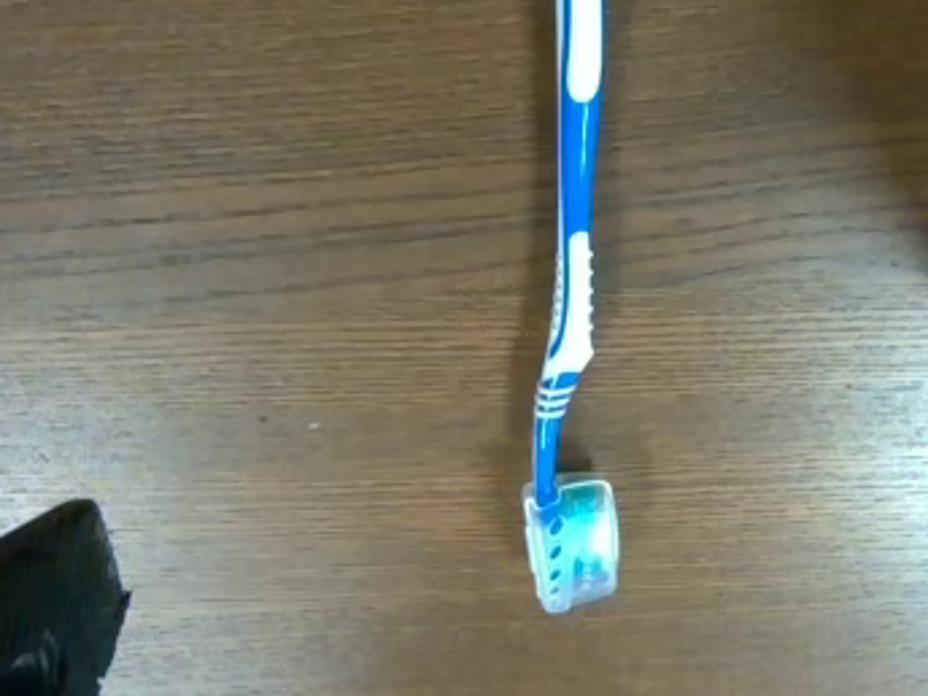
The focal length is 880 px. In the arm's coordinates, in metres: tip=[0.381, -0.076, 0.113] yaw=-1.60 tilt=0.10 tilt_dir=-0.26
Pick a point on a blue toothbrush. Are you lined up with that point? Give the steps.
Blue toothbrush: at (565, 503)
Where the gripper would land: (533, 195)
Gap right in the picture: about 0.009 m
Gap up in the picture: about -0.084 m
Picture right, in the arm's axes = (cos(yaw), sin(yaw)) = (cos(-1.60), sin(-1.60)) = (-0.029, -1.000)
Picture up, in the arm's axes = (-sin(yaw), cos(yaw)) = (1.000, -0.029)
Move = gap right * picture right + gap up * picture up = 0.009 * (-0.029, -1.000) + (-0.084) * (1.000, -0.029) = (-0.084, -0.007) m
New position = tip + move = (0.381, -0.076) + (-0.084, -0.007) = (0.297, -0.083) m
Distance to move = sqrt((-0.084)^2 + (-0.007)^2) = 0.084 m
Lined up (within 0.02 m)? 0.084 >= 0.02, so no
